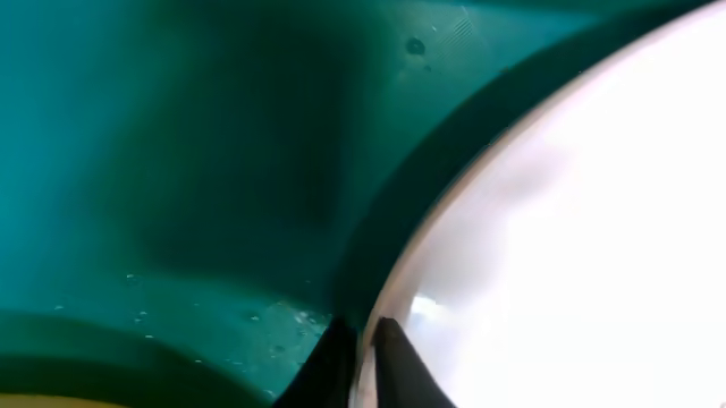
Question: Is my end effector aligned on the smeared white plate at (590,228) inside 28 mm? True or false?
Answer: False.

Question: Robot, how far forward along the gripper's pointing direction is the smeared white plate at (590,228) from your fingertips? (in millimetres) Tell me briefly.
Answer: 11 mm.

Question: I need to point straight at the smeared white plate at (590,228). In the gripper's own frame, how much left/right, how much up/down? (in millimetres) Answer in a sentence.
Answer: Shift 58 mm right and 26 mm up.

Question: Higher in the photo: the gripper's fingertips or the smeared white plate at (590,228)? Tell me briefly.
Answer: The smeared white plate at (590,228) is higher in the photo.

